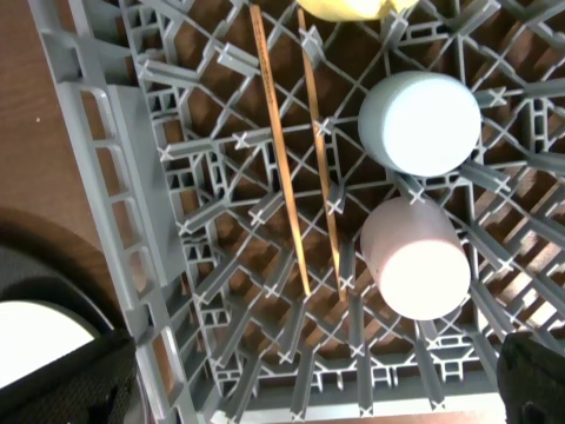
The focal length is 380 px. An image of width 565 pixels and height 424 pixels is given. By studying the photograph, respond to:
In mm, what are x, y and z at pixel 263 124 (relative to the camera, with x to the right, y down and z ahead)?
(-16, -74, 327)

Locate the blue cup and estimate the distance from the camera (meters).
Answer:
(419, 124), 0.211 meters

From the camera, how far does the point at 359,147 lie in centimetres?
30.8

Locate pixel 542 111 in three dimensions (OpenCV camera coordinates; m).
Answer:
(0.202, -0.079, 0.279)

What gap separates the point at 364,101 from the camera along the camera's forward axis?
278mm

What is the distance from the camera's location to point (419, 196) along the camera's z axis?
0.262 metres

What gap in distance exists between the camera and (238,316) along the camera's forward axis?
36.8 cm

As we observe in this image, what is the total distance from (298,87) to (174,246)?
17.3 cm

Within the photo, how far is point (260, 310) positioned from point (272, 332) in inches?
0.95

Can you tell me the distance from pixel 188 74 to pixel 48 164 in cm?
17.9

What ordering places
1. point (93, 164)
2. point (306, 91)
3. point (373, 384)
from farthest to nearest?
point (373, 384) > point (306, 91) > point (93, 164)

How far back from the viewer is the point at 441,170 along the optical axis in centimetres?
21.6

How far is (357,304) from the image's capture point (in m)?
0.338

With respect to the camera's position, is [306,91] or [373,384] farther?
[373,384]

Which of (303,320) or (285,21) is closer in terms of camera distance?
(285,21)

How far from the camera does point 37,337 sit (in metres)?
0.430

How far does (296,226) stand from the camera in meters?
0.326

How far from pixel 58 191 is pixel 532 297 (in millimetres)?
458
